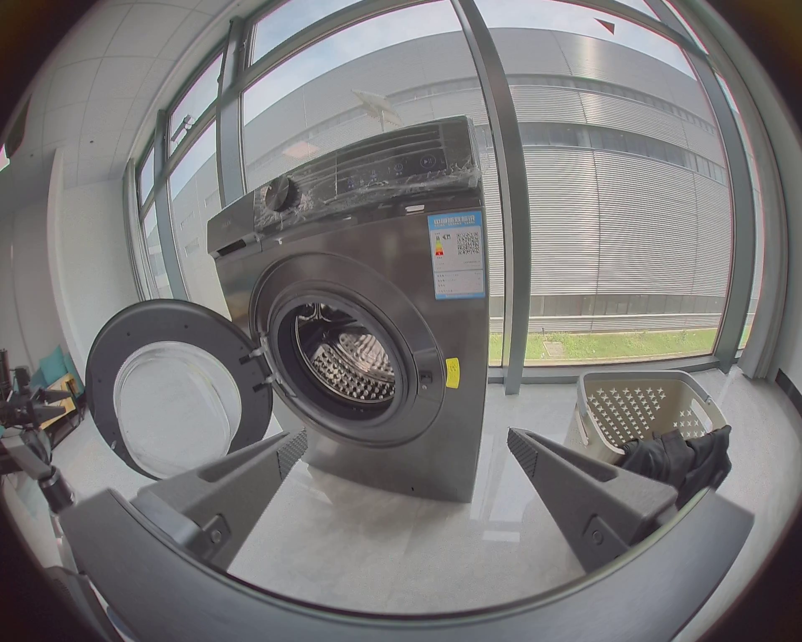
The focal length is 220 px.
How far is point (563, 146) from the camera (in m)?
0.580
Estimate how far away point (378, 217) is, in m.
0.269
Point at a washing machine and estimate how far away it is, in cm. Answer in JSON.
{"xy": [352, 266], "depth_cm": 31.1}
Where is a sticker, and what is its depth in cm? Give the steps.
Position in the image: (455, 235)
Opposite edges: (454, 212), (461, 298)
Apparent size = sqrt((461 - 454)^2 + (298 - 212)^2) = 86 px
Real size: about 10.9 cm
Distance from the camera = focal length * real size / apparent size = 220 * 10.9 / 86 = 27.9 cm
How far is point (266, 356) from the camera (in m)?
0.468
